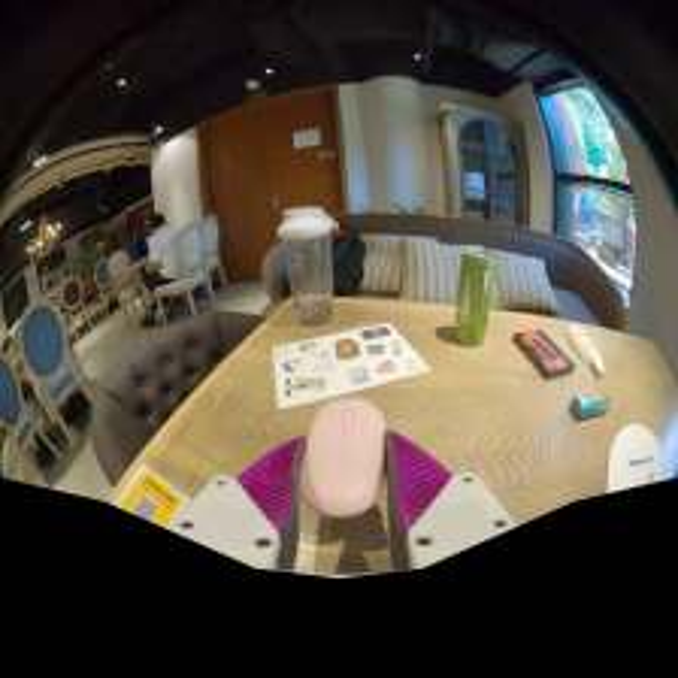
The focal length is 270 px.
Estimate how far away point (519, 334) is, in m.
0.392
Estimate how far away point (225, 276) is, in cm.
330.6
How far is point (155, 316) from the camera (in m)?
2.449
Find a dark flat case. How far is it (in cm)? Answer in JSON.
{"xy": [543, 352], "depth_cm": 34.0}
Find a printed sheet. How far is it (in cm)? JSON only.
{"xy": [352, 361], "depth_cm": 40.1}
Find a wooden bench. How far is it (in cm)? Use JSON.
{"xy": [485, 410], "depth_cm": 28.4}
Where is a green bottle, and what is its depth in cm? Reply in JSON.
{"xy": [473, 295], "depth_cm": 36.4}
